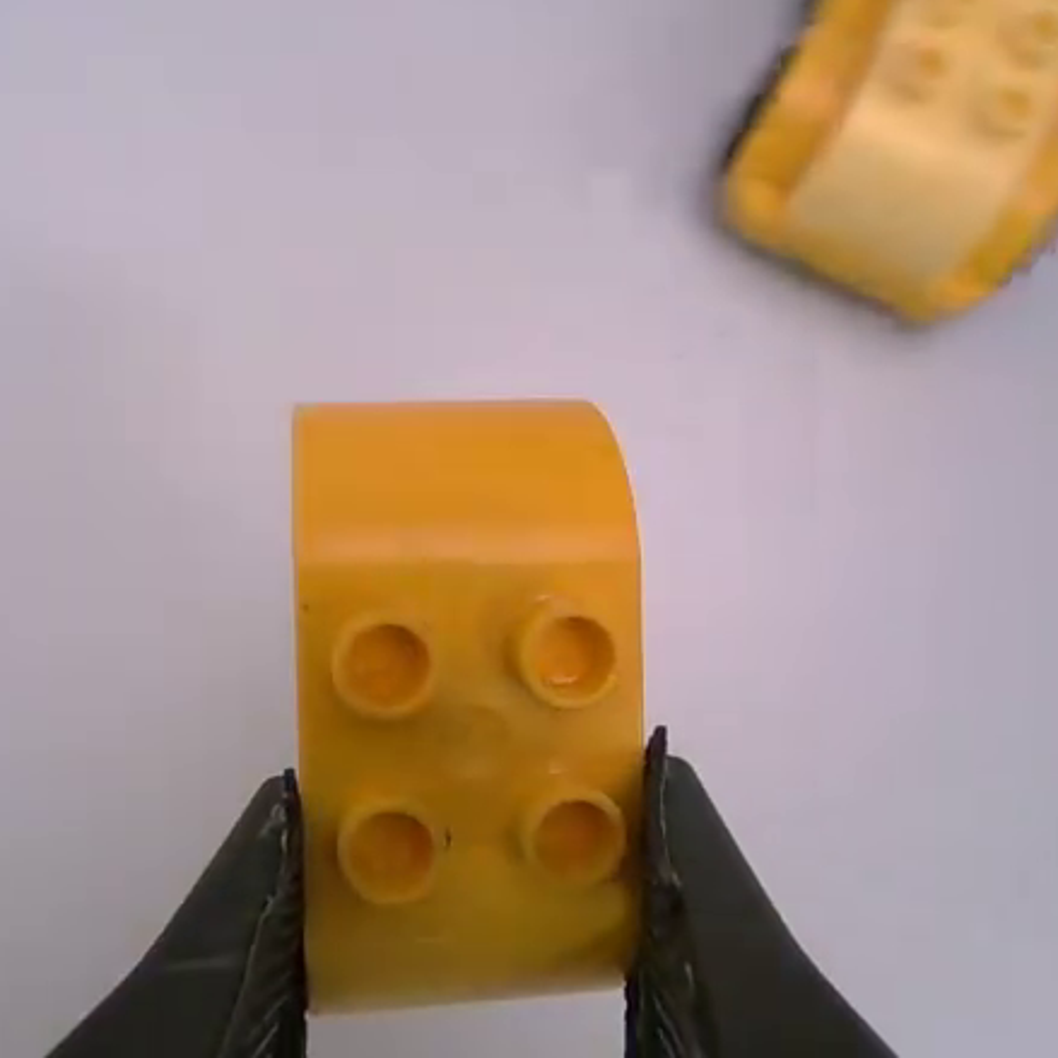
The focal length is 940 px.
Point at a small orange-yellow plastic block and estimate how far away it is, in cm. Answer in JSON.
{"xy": [468, 557], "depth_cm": 8.2}
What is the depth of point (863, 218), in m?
0.17
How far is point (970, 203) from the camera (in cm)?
16.5
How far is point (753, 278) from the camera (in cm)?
20.1
